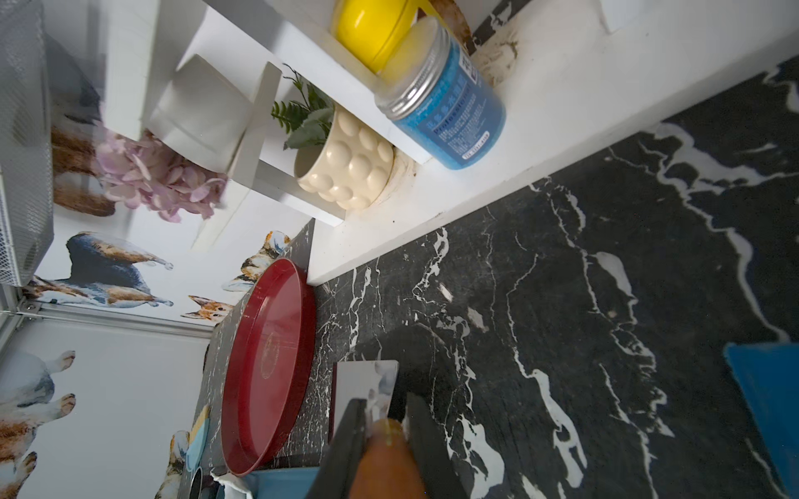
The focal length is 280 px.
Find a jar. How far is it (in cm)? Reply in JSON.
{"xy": [434, 94], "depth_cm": 18.3}
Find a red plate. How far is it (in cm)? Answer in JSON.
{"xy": [273, 344], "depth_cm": 48.6}
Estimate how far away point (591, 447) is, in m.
0.140
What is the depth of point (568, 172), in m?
0.189
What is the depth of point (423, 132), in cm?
20.5
